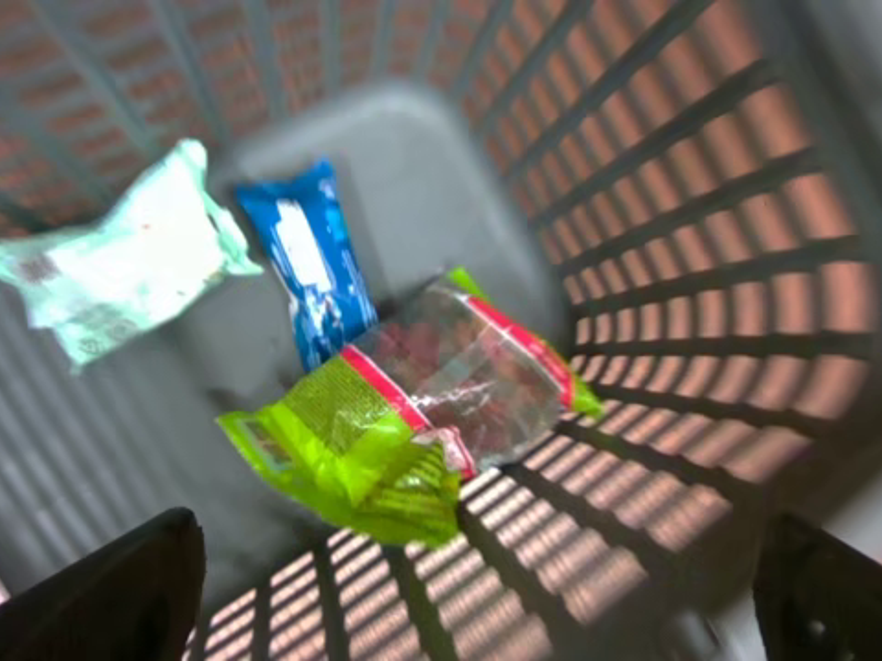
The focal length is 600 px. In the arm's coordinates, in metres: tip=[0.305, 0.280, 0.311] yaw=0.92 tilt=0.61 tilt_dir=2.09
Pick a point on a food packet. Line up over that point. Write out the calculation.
Food packet: pixel (107, 276)
Going straight down, the gripper lands at: (344, 429)
Error right in the image ≈ -0.127 m
Error up in the image ≈ 0.083 m
Image right, in the arm's axes = (cos(yaw), sin(yaw)) = (cos(0.92), sin(0.92)) = (0.606, 0.796)
Image up, in the arm's axes = (-sin(yaw), cos(yaw)) = (-0.796, 0.606)
Move = error right × image right + error up × image up = -0.127 × (0.606, 0.796) + 0.083 × (-0.796, 0.606) = (-0.143, -0.051) m
New position = tip + move = (0.305, 0.280) + (-0.143, -0.051) = (0.162, 0.229) m
Distance to move = √((-0.143)² + (-0.051)²) = 0.152 m
Lined up already (within 0.02 m)? 0.152 ≥ 0.02, so no
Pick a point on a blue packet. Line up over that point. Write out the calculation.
Blue packet: pixel (291, 208)
Going straight down, the gripper lands at: (344, 429)
Error right in the image ≈ -0.036 m
Error up in the image ≈ 0.128 m
Image right, in the arm's axes = (cos(yaw), sin(yaw)) = (cos(0.92), sin(0.92)) = (0.606, 0.796)
Image up, in the arm's axes = (-sin(yaw), cos(yaw)) = (-0.796, 0.606)
Move = error right × image right + error up × image up = -0.036 × (0.606, 0.796) + 0.128 × (-0.796, 0.606) = (-0.124, 0.049) m
New position = tip + move = (0.305, 0.280) + (-0.124, 0.049) = (0.181, 0.329) m
Distance to move = √((-0.124)² + 0.049²) = 0.133 m
Lined up already (within 0.02 m)? 0.133 ≥ 0.02, so no
